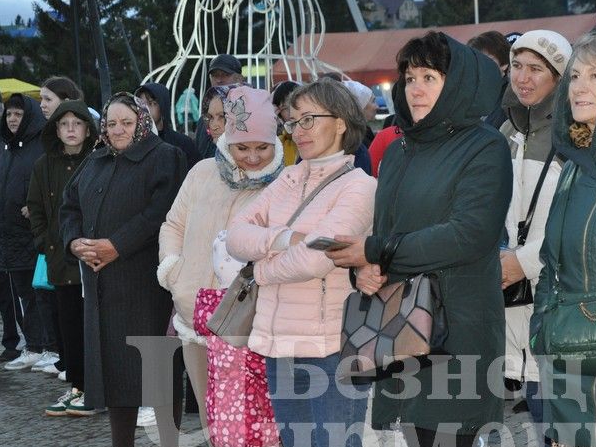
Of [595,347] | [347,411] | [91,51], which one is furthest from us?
[91,51]

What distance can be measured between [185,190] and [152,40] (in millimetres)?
54693

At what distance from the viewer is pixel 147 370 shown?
6261 mm

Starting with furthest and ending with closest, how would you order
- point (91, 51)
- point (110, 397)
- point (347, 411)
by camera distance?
point (91, 51) > point (110, 397) > point (347, 411)

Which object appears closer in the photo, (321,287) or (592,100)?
(592,100)

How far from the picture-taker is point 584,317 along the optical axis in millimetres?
3556

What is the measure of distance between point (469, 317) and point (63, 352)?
5.27m

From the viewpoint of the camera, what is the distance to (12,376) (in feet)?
31.5

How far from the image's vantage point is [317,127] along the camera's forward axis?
4.48m

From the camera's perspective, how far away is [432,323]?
3.72 meters

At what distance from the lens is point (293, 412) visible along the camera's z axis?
4523 mm

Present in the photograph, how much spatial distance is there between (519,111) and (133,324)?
2440 millimetres

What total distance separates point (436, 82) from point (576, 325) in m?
0.95

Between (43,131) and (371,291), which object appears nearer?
(371,291)

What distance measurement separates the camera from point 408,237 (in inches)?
148

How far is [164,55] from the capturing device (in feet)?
195

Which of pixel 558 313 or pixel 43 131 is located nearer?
pixel 558 313

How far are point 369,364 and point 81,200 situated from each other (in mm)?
3129

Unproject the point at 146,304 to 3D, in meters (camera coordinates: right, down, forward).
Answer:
(-0.79, 0.43, 6.30)

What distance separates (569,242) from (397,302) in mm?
571

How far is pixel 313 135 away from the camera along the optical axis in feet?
14.7

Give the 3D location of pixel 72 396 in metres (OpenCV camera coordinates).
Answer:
(-1.52, 1.16, 8.09)

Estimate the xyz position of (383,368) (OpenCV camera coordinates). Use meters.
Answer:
(0.27, 0.46, 3.81)
